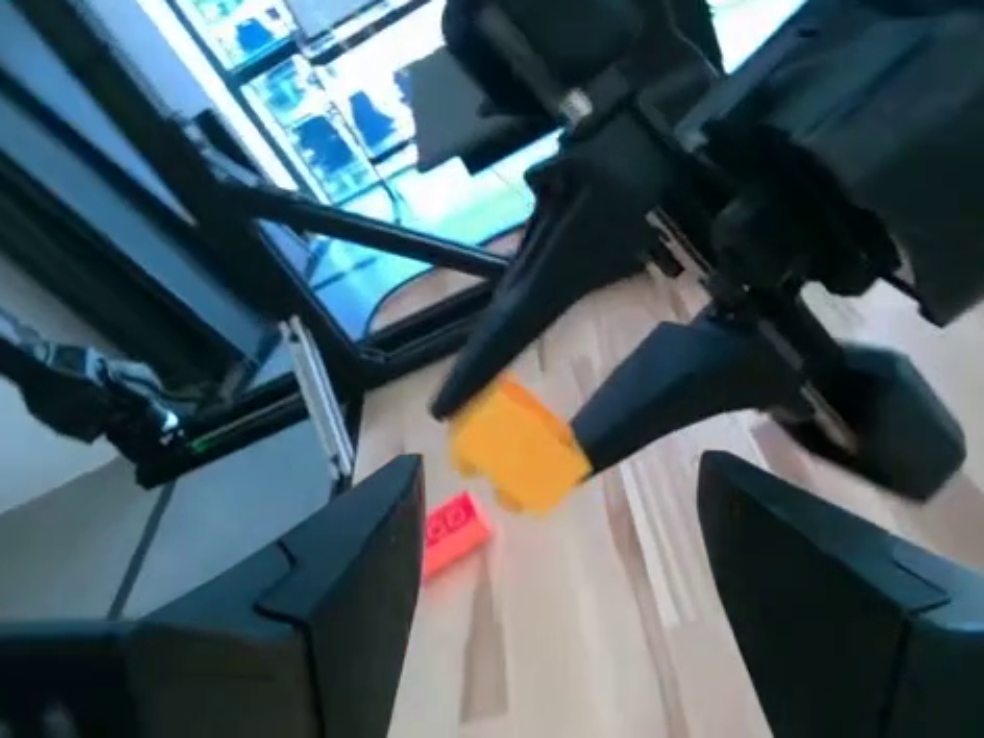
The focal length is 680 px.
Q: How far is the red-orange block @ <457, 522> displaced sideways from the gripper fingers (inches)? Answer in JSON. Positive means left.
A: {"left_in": 1.7}
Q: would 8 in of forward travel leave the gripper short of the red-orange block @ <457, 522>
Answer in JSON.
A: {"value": true}
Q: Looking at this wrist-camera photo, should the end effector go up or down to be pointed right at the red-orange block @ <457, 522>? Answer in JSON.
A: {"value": "down"}
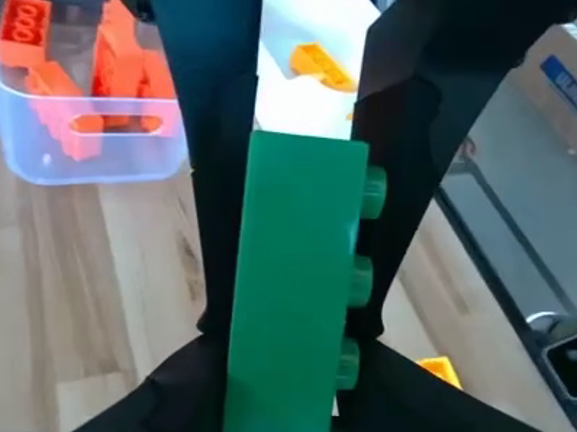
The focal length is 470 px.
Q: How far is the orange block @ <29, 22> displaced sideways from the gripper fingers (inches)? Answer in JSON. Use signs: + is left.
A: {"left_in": 7.0}
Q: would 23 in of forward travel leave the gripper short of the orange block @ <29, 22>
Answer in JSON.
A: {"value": false}
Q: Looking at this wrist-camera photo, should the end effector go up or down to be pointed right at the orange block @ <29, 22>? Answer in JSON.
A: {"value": "up"}
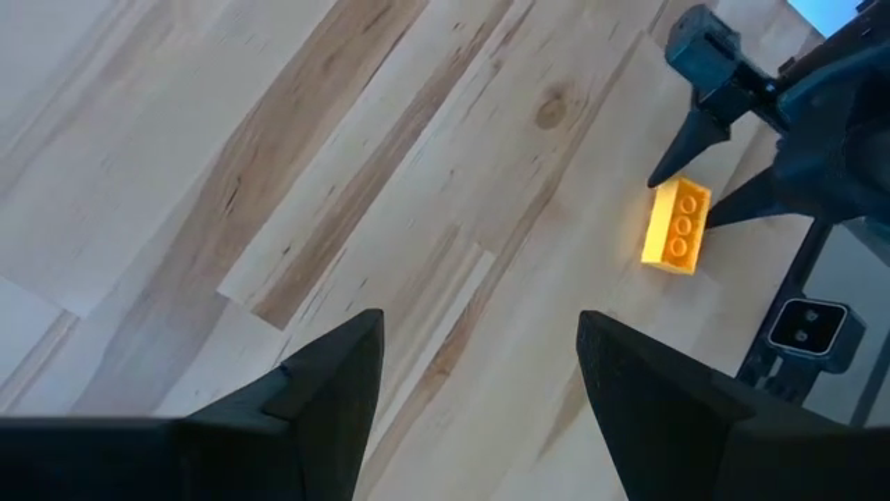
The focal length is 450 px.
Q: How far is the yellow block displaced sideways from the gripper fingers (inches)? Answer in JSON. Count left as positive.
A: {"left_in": -6.0}
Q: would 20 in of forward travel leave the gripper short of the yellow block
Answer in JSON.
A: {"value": false}
